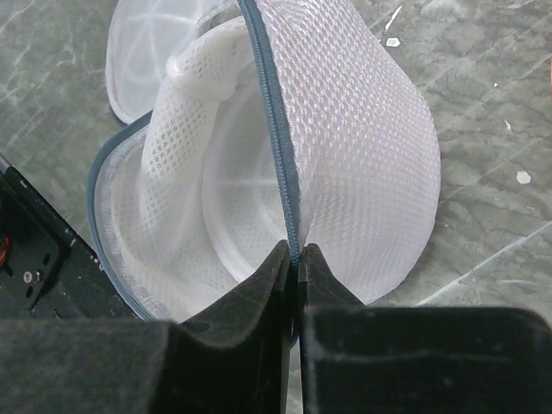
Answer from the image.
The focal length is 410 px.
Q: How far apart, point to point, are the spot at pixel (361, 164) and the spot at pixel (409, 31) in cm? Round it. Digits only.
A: 14
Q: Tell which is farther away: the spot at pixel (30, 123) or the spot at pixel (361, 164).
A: spot at pixel (30, 123)
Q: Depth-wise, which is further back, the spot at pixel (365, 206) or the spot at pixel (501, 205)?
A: spot at pixel (501, 205)
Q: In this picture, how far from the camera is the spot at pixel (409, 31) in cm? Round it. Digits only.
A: 24
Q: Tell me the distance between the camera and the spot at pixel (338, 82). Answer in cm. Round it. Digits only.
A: 15
